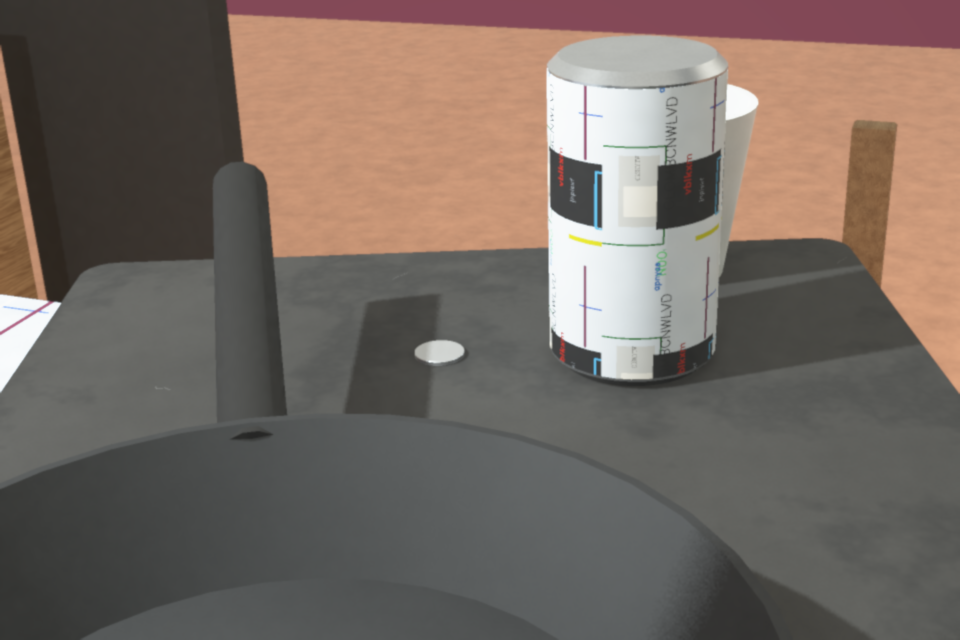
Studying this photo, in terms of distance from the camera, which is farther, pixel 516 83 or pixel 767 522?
pixel 516 83

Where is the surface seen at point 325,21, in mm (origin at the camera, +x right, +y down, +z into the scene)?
(-601, -1162, 5139)

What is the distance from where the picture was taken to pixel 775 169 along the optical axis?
3.301 m

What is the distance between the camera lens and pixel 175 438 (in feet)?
1.282

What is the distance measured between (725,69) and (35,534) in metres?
0.279

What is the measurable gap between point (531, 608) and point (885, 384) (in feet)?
0.655

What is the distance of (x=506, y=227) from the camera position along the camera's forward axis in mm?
2986

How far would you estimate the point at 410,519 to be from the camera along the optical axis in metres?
0.390

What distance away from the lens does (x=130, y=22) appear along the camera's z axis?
75.30 inches

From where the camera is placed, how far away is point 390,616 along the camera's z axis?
14.74 inches

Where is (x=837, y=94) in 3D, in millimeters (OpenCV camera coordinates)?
(1063, -670, 3925)

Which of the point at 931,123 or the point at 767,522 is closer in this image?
the point at 767,522

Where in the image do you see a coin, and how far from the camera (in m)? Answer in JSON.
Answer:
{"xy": [439, 353], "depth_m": 0.534}

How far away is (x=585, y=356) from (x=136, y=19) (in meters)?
1.566

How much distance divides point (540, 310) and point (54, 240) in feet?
5.626

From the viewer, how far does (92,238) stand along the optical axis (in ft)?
6.888

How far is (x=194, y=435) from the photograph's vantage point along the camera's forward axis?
0.392 meters
